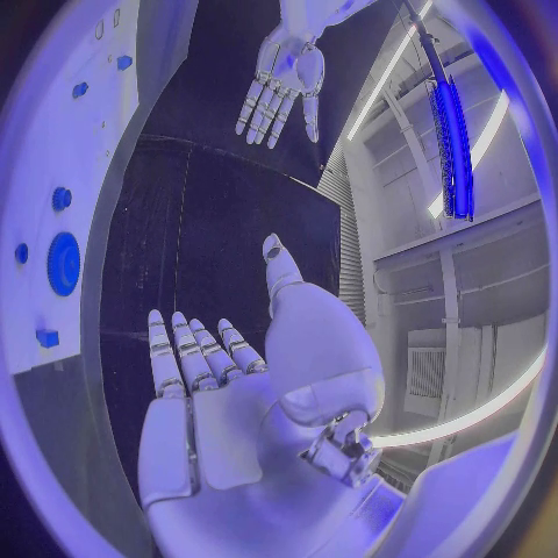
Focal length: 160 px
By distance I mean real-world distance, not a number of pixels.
how far away is the point at column 156, row 265 from the point at column 156, row 244
Roughly is fine.
Roughly 0.08 metres in a straight line.
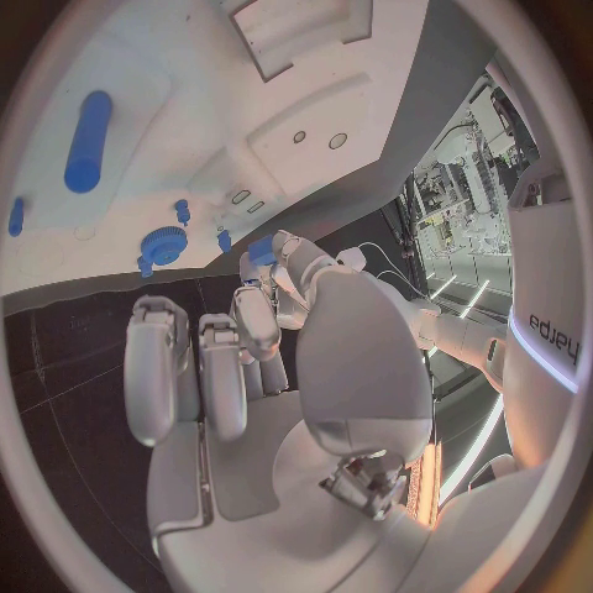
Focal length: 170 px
how far away is the point at column 292, row 157 from the point at column 150, row 218
Roughly is fine.
Roughly 0.16 metres in a straight line.
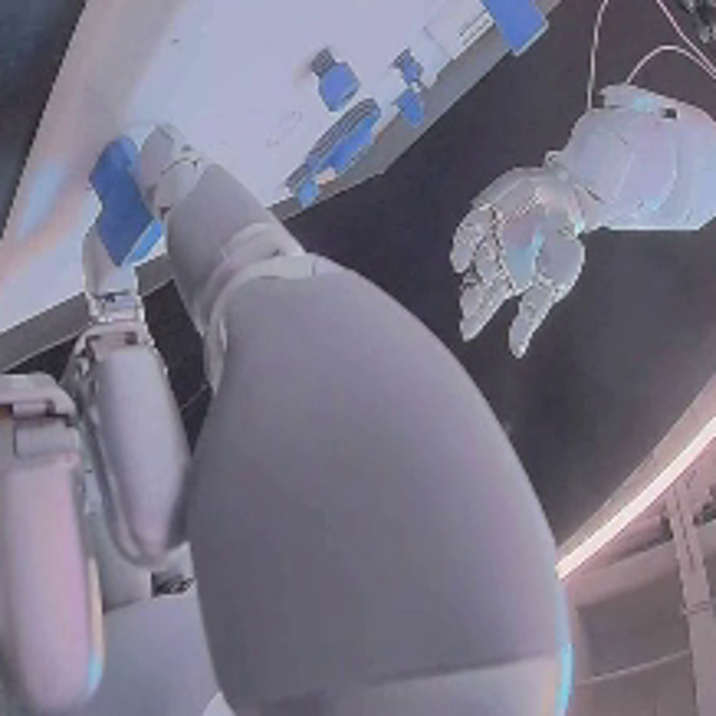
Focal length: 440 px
how far away is the point at column 540, row 110 from the point at column 546, row 484
Roughly is fine.
Roughly 0.87 metres in a straight line.
